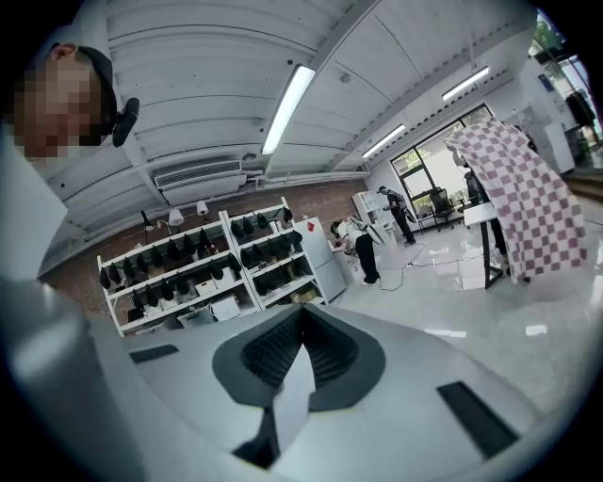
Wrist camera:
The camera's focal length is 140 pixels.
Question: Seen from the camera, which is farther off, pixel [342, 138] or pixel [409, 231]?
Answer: pixel [409, 231]

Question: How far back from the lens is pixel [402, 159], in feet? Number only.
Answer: 12.6

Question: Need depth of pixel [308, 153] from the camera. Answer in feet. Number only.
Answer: 10.1

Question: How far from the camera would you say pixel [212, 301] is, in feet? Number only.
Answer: 5.9

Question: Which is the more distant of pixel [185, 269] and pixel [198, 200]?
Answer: pixel [198, 200]

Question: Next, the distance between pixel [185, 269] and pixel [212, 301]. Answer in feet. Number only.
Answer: 2.0

